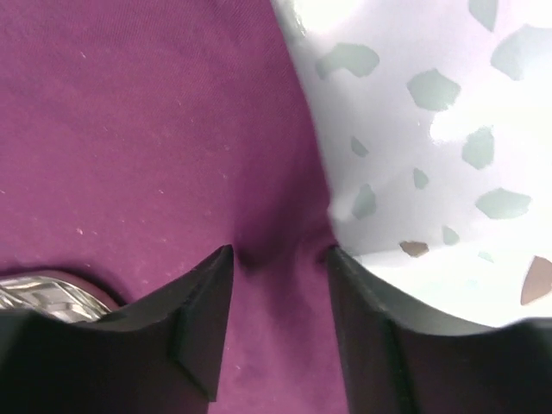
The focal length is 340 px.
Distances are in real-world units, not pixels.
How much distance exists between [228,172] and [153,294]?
0.200 feet

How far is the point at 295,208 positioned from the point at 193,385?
0.251 ft

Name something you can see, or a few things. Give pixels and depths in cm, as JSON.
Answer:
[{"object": "tray", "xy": [43, 293], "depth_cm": 21.8}]

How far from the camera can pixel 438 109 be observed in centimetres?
10.7

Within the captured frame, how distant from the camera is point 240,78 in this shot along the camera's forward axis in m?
0.115

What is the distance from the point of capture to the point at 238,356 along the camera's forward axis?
212mm

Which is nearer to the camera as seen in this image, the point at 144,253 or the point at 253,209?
the point at 253,209

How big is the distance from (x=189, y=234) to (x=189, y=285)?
0.068m

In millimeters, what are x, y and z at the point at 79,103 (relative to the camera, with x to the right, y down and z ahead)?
(-82, -44, 135)

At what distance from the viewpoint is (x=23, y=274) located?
214 mm

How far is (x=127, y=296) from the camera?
0.673 feet

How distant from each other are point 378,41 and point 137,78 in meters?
0.085

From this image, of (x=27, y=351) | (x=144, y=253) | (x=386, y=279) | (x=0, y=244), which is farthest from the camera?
(x=0, y=244)

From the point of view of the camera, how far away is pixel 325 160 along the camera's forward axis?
0.412 ft

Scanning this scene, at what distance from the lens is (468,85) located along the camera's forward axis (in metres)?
0.101

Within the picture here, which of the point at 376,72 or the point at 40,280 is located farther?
the point at 40,280

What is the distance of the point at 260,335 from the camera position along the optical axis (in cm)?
19.5

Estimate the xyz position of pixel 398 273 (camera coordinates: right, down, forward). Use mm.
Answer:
(51, 27, 149)
